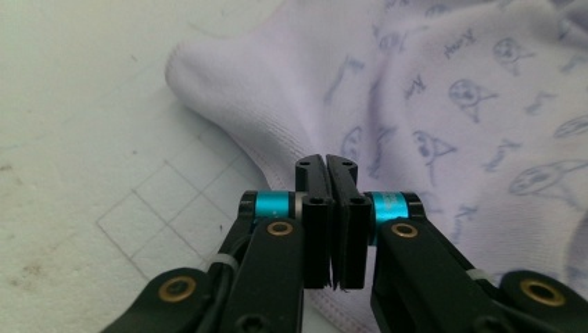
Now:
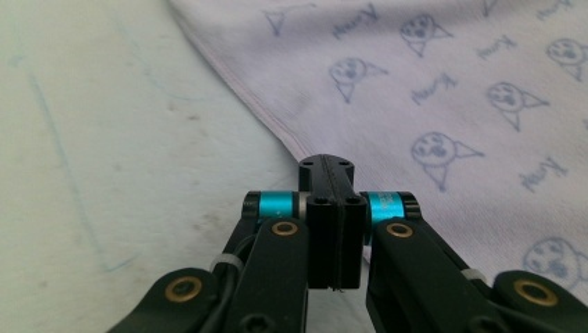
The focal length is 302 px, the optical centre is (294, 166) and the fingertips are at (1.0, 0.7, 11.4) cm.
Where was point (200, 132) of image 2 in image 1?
[14, 182]
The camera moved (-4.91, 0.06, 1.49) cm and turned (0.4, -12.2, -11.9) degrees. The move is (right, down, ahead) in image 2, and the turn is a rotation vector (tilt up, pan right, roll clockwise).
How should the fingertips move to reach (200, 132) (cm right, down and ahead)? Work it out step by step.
Same point in image 1: (14, 182)
Lens distortion: small
Corrected for the turn = (14, 182) rotated by (-0.4, 12.2, 11.9) degrees = (117, 138)
Disparity in x = 117 - 200 = -83 px
Pixels from centre = 117 - 294 = -177 px
Depth = (focal length * move right - pixels from centre * move ahead) / disparity = (302 * (-4.91) - (-177) * 1.49) / (-83) = (-1482.82 - (-263.73)) / (-83) = -1219.09 / (-83) = 14.7 cm
Right of the camera = (x - centre x) * depth / focal length = (200 - 294) * 14.7 / 302 = -4.6 cm
Down from the camera = (y - centre y) * depth / focal length = (132 - 166) * 14.7 / 302 = -1.7 cm
Offset = (right, down, depth) - fingertips = (-4.6, -1.7, 14.7) - (1.0, 0.7, 11.4) = (-5.6, -2.4, 3.3) cm
Between the fingers? no
